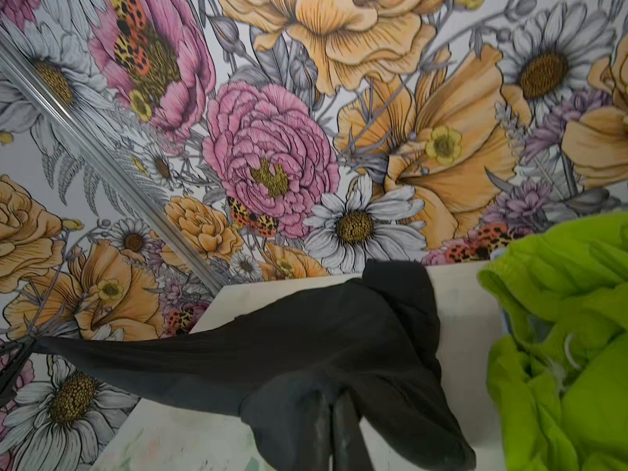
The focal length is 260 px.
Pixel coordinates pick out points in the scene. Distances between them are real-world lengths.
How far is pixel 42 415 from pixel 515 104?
110.9 cm

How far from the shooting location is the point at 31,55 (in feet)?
2.26

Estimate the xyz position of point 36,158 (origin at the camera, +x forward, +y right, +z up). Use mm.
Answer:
(706, -677, 176)

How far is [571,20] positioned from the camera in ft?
1.02

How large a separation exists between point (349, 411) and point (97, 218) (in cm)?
93.6

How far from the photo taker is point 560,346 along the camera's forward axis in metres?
0.30

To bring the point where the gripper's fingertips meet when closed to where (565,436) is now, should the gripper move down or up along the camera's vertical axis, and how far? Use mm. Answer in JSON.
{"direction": "down", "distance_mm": 138}

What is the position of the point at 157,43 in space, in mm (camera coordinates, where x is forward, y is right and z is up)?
(550, -298, 346)

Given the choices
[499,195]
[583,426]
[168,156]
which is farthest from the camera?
[168,156]

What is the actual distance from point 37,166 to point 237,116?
0.54 metres

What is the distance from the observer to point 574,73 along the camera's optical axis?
1.093ft

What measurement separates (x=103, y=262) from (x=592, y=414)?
1.04m

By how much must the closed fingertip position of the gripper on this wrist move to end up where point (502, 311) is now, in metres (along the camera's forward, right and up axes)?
(0.253, 0.257, -0.044)

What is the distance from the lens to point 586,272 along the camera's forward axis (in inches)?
13.44

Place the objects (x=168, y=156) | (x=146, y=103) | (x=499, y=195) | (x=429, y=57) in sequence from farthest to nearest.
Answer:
1. (x=168, y=156)
2. (x=146, y=103)
3. (x=499, y=195)
4. (x=429, y=57)

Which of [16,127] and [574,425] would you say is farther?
[16,127]

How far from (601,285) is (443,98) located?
331mm

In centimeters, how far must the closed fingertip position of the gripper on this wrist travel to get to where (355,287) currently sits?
50.7

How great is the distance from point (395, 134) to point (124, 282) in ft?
2.73

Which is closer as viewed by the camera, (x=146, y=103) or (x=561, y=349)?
(x=561, y=349)

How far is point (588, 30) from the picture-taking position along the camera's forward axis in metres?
0.31

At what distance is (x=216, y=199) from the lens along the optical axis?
2.495 ft

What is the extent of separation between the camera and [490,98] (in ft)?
1.26

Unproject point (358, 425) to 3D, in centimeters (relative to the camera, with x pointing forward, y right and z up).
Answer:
(7.0, 1.2, -4.9)

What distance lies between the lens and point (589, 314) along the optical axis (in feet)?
0.97

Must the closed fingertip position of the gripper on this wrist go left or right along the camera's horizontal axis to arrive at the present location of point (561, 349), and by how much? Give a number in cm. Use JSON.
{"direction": "right", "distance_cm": 30.0}
